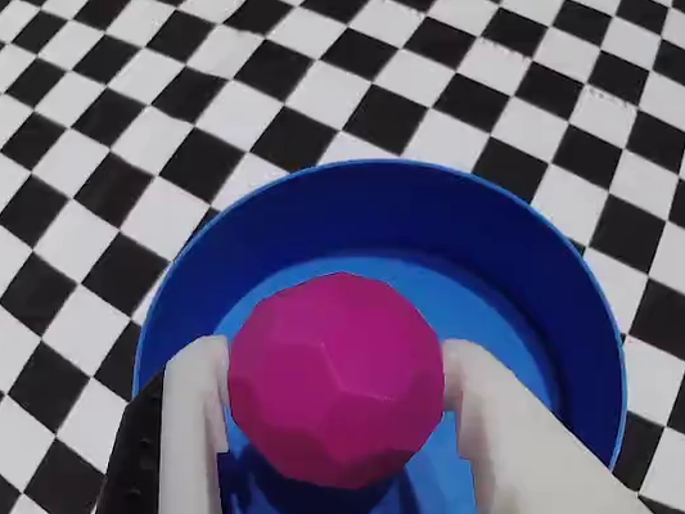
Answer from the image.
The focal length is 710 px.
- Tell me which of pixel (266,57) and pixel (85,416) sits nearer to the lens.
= pixel (85,416)
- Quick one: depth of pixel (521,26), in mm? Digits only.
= 229
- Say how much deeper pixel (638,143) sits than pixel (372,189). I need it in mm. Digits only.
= 40
